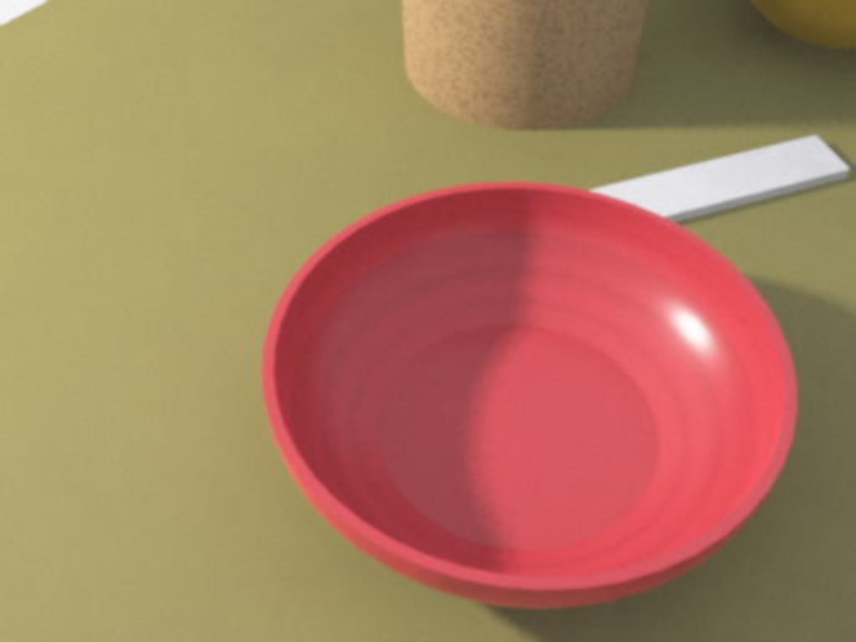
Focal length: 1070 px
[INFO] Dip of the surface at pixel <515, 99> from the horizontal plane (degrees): 88
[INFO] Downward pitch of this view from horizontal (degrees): 47
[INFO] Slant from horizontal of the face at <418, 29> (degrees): 88
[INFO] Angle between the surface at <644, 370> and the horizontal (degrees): 28
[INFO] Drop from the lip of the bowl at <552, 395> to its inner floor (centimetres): 3.0
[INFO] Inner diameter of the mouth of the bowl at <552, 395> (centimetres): 12.0
